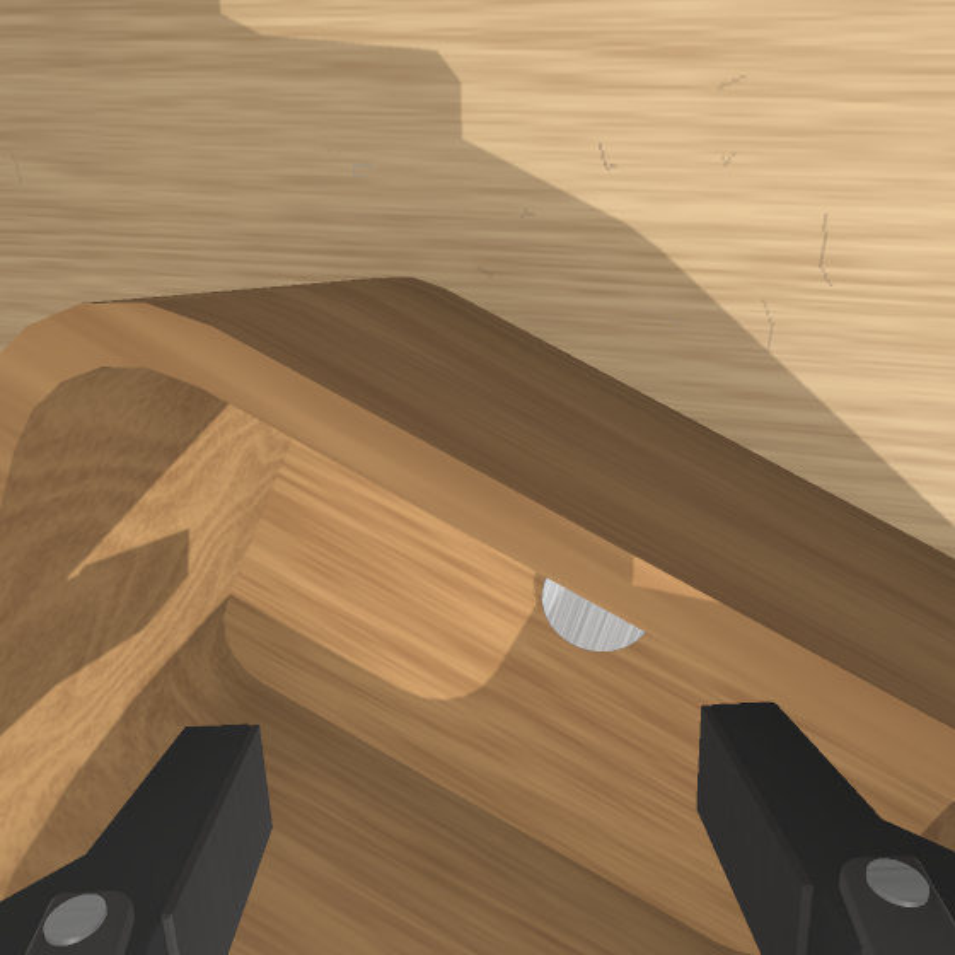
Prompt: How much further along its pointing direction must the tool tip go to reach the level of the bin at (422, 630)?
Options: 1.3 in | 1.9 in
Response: 1.9 in

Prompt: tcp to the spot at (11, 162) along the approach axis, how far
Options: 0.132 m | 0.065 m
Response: 0.065 m

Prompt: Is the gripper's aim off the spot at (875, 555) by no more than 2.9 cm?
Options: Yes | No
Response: No

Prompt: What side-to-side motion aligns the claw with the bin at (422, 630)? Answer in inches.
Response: left: 0.4 in

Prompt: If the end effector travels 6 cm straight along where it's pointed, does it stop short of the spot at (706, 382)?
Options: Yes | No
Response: No

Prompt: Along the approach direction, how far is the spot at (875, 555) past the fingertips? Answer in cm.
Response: 0.6 cm

